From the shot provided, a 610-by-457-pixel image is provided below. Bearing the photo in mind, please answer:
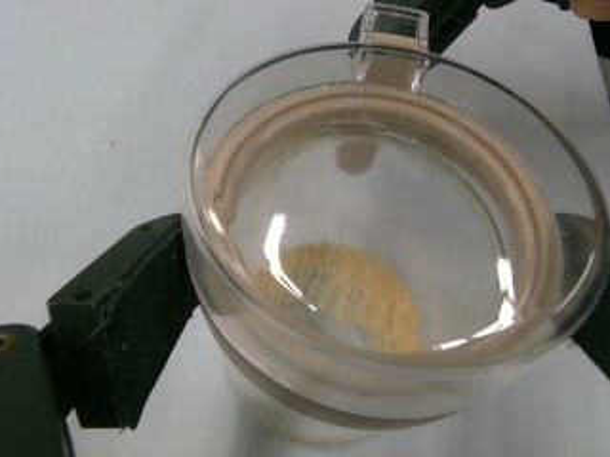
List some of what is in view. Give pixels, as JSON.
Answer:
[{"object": "clear jar", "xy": [391, 248]}]

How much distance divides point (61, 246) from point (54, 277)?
0.01m

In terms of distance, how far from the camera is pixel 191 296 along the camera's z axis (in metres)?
0.10

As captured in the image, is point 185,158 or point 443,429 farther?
point 185,158

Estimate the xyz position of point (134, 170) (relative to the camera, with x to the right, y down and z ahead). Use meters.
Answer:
(-0.080, -0.028, 0.200)

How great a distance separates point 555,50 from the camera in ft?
0.90

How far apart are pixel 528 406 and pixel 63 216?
0.691 feet

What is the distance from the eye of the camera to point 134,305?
0.07 m

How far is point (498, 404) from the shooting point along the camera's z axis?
160 mm

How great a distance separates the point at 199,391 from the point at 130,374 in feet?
0.29

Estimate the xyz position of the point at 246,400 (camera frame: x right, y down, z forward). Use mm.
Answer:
(-21, 63, 152)

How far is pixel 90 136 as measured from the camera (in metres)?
0.21

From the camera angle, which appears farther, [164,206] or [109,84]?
[109,84]

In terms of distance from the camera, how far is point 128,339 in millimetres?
73

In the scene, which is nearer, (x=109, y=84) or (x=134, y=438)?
(x=134, y=438)

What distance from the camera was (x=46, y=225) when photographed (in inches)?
7.17

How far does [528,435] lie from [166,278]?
0.498 ft

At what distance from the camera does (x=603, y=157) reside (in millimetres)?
230
